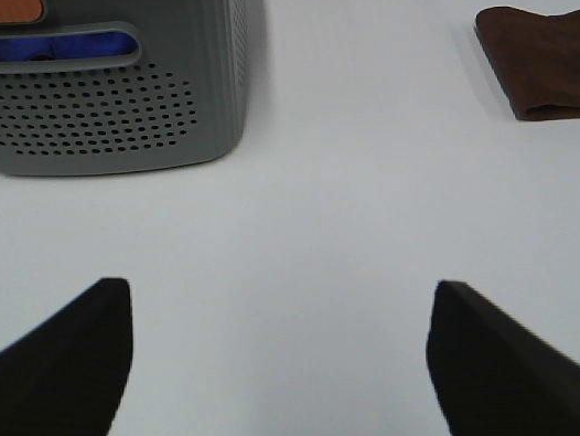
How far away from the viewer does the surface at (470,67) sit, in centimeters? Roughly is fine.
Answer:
56 cm
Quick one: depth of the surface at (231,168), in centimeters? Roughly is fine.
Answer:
48 cm
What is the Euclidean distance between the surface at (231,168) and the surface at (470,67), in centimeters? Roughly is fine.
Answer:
28 cm
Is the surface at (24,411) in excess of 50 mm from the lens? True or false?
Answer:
True
